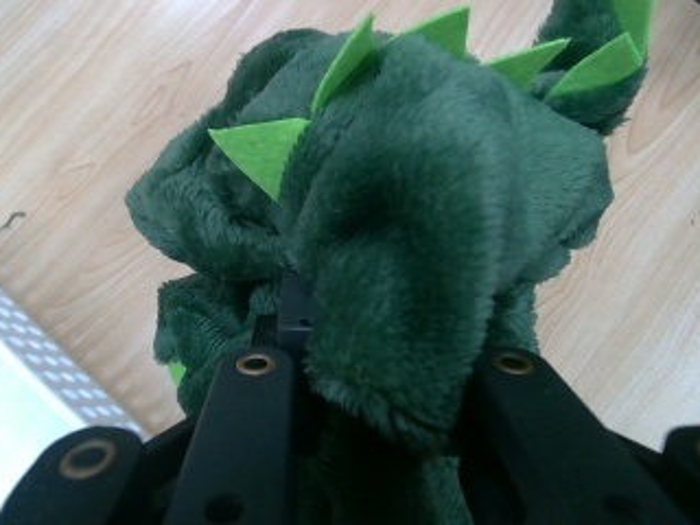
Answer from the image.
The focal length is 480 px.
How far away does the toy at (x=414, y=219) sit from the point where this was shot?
approx. 2.6 inches
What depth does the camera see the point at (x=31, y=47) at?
approx. 12.7 inches
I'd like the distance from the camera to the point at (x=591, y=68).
approx. 3.6 inches
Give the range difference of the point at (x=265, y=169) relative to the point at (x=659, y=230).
approx. -8.5 inches
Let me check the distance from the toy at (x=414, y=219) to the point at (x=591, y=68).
approx. 2.1 inches
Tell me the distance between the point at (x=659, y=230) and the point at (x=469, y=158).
approx. 11.3 inches
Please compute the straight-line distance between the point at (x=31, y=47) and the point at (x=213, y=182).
approx. 13.0 inches
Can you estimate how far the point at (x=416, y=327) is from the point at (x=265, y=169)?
approx. 1.5 inches
